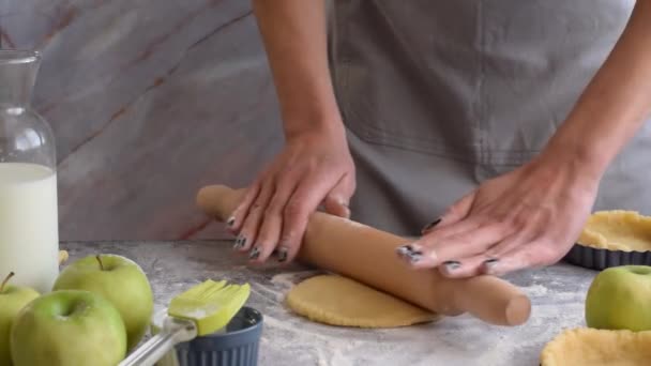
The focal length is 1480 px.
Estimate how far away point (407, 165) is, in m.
1.726
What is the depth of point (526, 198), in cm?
145.5
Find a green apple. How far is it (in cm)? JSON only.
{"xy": [114, 289], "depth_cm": 122.5}
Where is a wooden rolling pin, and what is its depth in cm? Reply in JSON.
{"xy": [387, 265], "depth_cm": 140.0}
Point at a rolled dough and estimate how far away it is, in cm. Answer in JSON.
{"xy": [352, 304], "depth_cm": 138.6}
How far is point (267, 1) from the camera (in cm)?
168.3
